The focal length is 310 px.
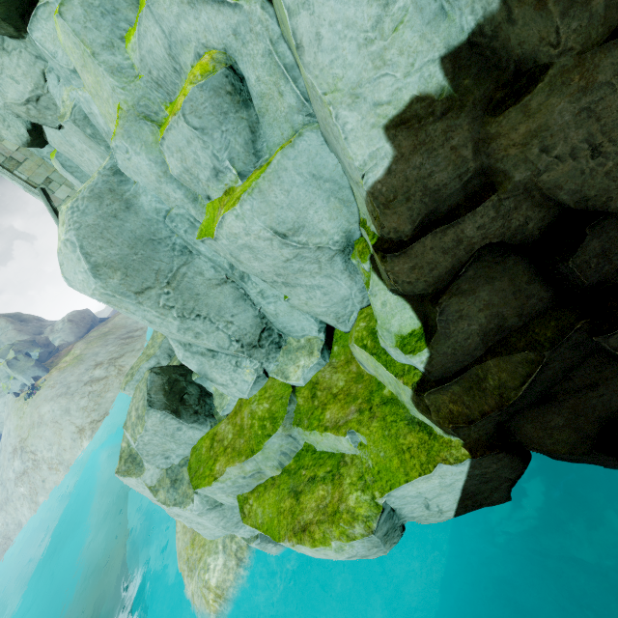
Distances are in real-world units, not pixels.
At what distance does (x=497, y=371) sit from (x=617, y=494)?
3866 mm

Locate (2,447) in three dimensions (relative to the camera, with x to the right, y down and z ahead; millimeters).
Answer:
(-33641, 15205, 33906)

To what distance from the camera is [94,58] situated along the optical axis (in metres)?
4.54

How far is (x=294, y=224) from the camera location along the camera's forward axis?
13.6ft

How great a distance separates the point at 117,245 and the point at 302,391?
171 inches

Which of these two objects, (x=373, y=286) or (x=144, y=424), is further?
(x=144, y=424)

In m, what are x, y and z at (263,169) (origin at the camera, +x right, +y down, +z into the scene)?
(-0.58, -1.76, 3.89)

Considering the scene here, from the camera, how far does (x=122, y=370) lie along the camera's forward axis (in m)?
34.8

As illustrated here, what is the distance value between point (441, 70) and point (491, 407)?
3.63 meters

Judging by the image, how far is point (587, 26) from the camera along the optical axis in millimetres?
2018

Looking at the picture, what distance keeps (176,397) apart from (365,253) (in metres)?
6.28

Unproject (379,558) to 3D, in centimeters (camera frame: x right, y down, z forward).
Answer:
(160, 564, 698)

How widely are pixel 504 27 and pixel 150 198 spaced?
5.37 metres

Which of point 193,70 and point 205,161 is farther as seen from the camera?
point 205,161

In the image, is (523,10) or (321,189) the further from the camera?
(321,189)

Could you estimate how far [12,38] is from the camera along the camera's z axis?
6125 mm

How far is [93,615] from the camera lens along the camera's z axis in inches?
848

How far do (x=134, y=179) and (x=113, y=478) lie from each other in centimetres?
3156

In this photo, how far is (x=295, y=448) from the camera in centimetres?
632

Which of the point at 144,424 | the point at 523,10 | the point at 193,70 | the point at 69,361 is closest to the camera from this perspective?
the point at 523,10

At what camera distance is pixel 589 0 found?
1.94 metres

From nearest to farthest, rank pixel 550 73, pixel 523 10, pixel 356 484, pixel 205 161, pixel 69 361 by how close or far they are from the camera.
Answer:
pixel 523 10 < pixel 550 73 < pixel 205 161 < pixel 356 484 < pixel 69 361

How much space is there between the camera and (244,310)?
6.45 metres
